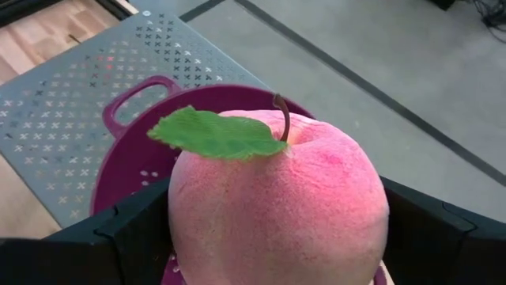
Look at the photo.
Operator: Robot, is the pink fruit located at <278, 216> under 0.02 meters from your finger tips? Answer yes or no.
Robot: No
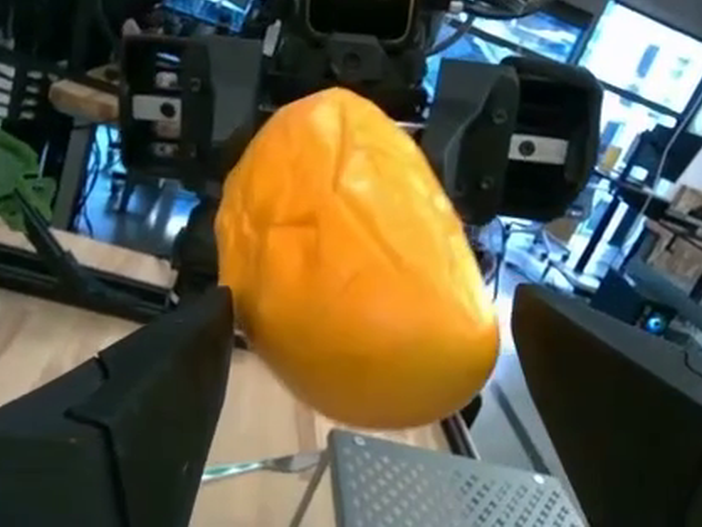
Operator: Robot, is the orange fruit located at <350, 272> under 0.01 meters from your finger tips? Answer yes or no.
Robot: No
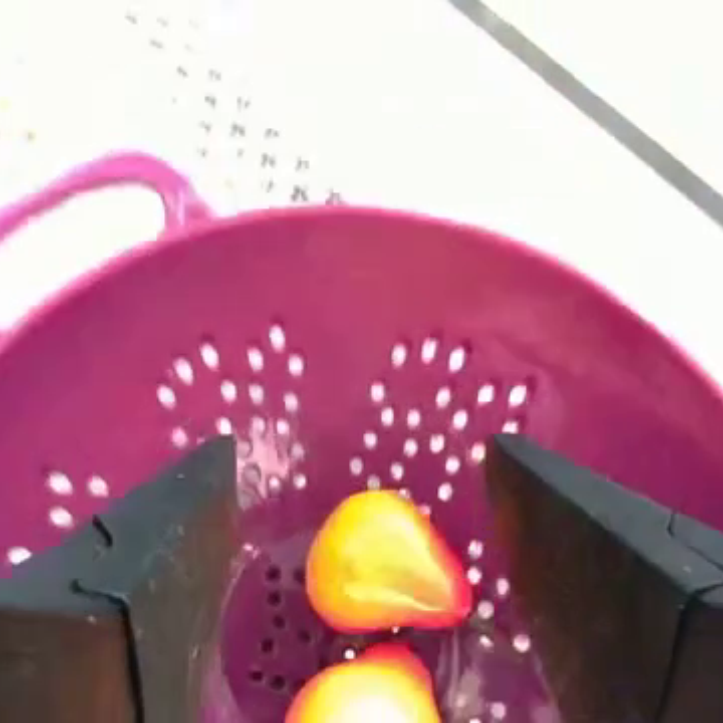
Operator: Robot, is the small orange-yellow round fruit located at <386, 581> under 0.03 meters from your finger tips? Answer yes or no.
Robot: No
